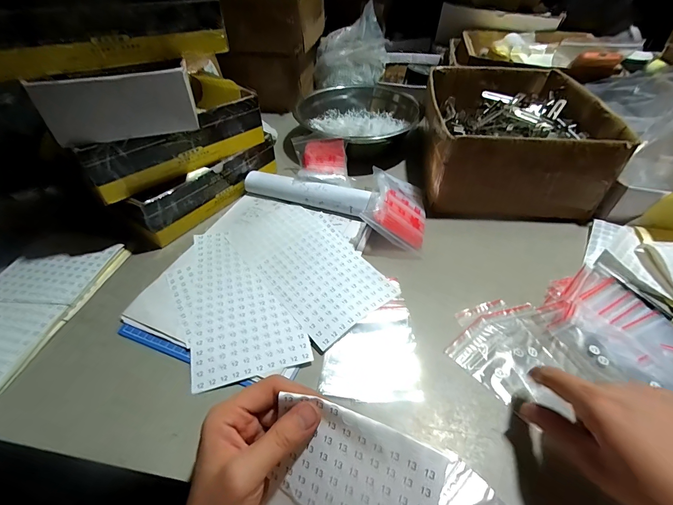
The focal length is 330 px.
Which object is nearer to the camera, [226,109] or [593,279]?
[593,279]

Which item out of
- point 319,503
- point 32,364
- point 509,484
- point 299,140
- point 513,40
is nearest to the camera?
point 319,503

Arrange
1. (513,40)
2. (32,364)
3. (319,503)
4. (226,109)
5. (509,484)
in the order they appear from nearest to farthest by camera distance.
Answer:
(319,503), (509,484), (32,364), (226,109), (513,40)

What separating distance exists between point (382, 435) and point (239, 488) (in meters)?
0.097

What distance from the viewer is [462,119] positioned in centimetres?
67.8

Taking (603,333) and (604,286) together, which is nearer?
(603,333)

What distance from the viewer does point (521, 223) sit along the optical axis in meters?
0.516

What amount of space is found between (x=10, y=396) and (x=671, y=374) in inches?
25.75

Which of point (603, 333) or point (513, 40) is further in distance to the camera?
point (513, 40)

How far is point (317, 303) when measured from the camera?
0.392 metres

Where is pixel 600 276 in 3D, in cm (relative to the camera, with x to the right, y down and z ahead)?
(33.3, 3.0, 42.1)

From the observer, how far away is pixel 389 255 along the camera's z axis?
0.465 meters

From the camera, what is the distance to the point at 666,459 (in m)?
0.191

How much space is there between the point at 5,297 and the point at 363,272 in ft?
1.408

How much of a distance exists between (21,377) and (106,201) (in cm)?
20.6

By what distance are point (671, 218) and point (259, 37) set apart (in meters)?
0.780

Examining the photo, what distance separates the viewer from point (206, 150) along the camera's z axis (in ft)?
1.570

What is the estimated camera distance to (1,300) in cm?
38.9

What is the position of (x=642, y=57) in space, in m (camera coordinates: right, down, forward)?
(0.638, -0.405, 0.695)

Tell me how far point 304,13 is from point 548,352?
71.8 cm

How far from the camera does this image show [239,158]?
1.719ft

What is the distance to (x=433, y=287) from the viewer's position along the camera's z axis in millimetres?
424

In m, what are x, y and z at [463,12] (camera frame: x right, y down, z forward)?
(0.301, -0.570, 0.793)
